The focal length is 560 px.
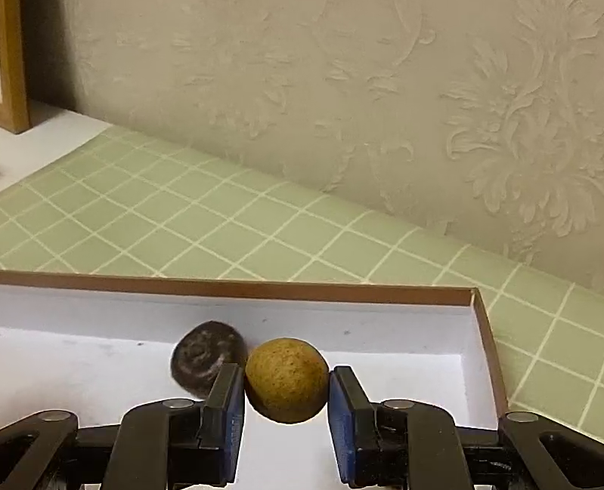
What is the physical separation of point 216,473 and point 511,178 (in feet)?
1.010

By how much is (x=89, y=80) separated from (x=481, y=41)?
0.456 m

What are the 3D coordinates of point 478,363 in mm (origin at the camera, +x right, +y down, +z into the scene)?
(81, 54, 247)

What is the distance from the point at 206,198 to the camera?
1.374ft

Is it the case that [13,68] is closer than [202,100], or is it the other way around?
[202,100]

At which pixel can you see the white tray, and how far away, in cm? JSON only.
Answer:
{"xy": [106, 300], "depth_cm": 29.1}

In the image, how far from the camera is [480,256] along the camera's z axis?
1.168ft

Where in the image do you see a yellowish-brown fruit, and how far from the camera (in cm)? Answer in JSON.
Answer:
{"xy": [286, 380], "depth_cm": 13.1}

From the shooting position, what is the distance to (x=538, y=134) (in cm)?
32.2

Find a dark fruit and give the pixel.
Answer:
(205,353)

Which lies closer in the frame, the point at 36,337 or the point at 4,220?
the point at 36,337

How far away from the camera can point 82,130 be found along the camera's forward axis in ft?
1.861

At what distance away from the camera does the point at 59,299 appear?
29.5 centimetres

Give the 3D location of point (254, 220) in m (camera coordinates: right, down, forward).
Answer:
(-0.033, -0.017, 0.394)

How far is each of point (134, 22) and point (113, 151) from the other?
132 mm

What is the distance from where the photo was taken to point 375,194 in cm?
42.7

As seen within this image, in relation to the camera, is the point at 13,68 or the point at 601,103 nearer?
the point at 601,103

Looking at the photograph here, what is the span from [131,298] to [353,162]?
20.9 cm

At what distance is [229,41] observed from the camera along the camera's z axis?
443mm

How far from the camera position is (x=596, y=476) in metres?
0.073
